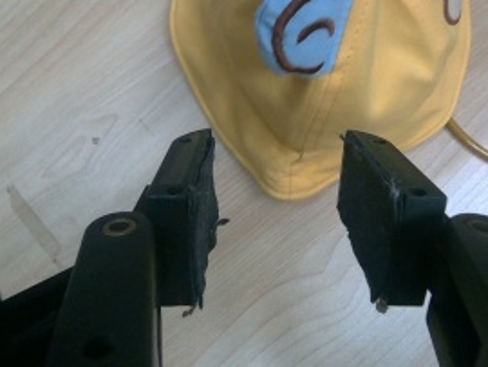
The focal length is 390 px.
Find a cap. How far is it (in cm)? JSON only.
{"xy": [320, 20], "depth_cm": 13.5}
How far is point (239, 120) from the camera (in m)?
0.231
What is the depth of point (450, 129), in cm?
24.8
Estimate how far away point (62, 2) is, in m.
0.272
